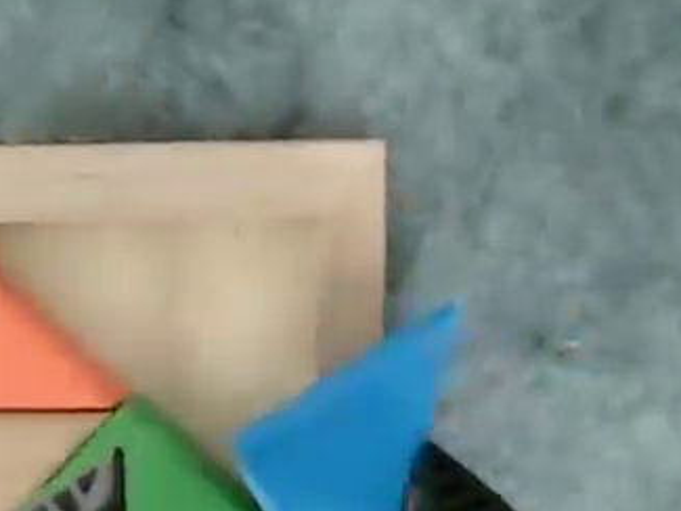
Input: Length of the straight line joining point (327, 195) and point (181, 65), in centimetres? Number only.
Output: 2.8
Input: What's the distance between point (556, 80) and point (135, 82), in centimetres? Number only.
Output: 5.7
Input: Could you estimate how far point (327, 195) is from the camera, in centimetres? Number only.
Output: 12.9
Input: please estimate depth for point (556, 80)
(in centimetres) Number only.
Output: 13.5
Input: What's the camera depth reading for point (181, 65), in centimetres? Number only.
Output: 13.3
